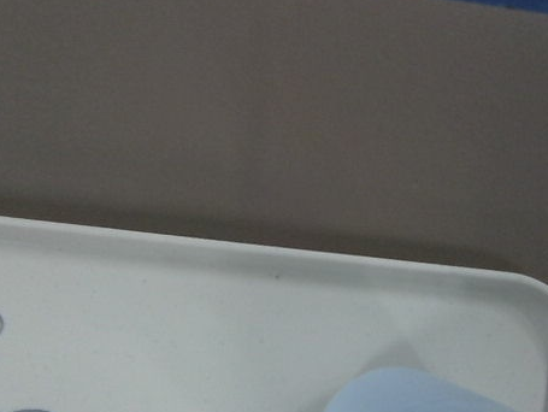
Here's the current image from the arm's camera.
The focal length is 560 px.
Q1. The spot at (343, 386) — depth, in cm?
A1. 21.1 centimetres

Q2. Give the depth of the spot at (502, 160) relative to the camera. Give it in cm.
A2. 21.4 centimetres

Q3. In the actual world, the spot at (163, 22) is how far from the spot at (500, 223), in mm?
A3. 150 millimetres

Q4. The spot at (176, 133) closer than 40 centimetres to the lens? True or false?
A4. true

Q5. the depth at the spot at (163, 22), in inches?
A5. 8.4 inches

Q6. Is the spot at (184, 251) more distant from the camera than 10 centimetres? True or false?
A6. true

